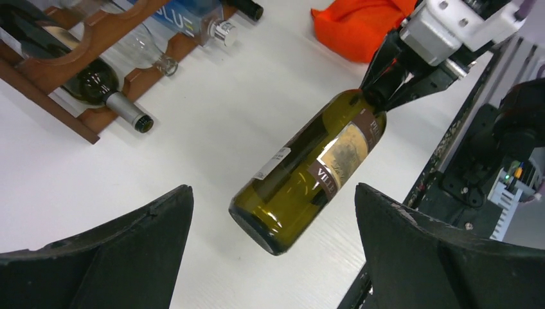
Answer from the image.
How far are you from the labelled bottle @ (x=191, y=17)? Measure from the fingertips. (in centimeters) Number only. 39.0
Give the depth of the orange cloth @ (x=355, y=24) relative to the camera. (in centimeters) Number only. 47.1
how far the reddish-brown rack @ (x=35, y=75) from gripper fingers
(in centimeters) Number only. 33.2
